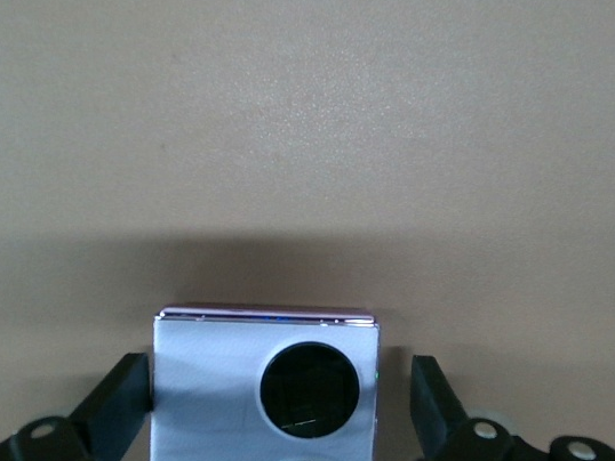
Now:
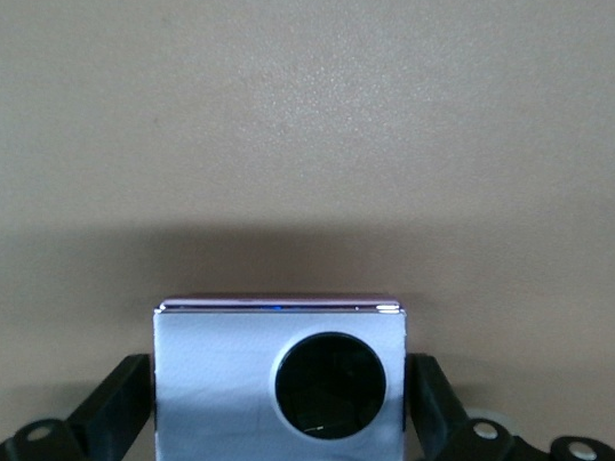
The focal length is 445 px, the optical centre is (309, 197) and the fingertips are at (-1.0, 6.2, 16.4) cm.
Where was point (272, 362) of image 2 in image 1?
[258, 367]
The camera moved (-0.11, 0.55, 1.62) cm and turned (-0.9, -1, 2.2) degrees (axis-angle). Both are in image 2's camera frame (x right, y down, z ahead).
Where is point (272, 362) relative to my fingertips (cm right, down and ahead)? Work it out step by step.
In image 1: (258, 367)
Lens distortion: small
Corrected for the turn = (258, 367) rotated by (0.9, 1, -2.2) degrees = (273, 360)
Disparity in y = 360 - 362 = -2 px, too small to triangulate
Estimated depth ≈ 12.8 cm
Right of the camera = (x - centre x) × depth / focal length = (272 - 309) × 12.8 / 445 = -1.1 cm
Down from the camera = (y - centre y) × depth / focal length = (362 - 197) × 12.8 / 445 = 4.7 cm
From the fingertips = (right, down, depth) - fingertips = (-1.1, 4.7, 12.8) - (-1.0, 6.2, 16.4) = (-0.1, -1.5, -3.6) cm
If I closed now, would that point be between the fingertips? maybe
